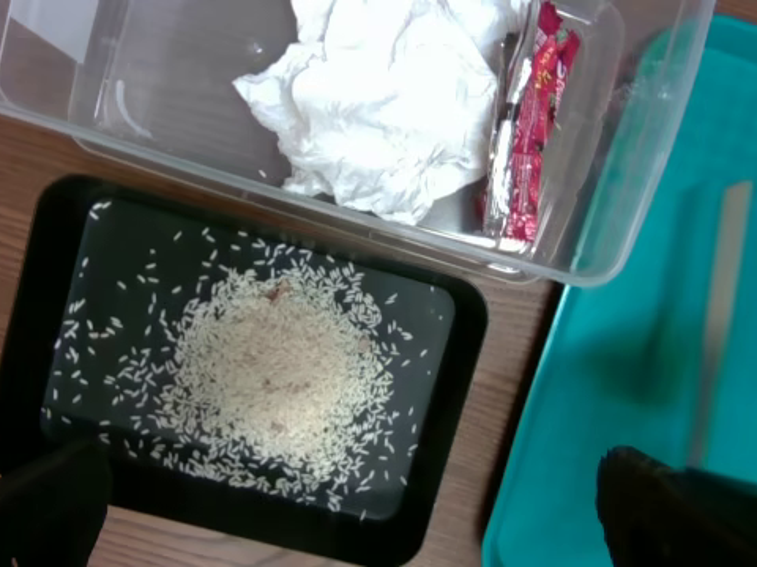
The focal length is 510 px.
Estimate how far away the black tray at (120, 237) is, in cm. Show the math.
Real size ≈ 28.3 cm
Edges: (11, 316), (452, 438)
Size in pixels = sqrt((452 - 11)^2 + (438 - 316)^2) = 458 px
Depth = focal length * real size / size in pixels = 510 * 28.3 / 458 = 31.5 cm
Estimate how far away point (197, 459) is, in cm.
34.1
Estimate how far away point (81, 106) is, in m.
0.31
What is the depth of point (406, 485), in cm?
34.8
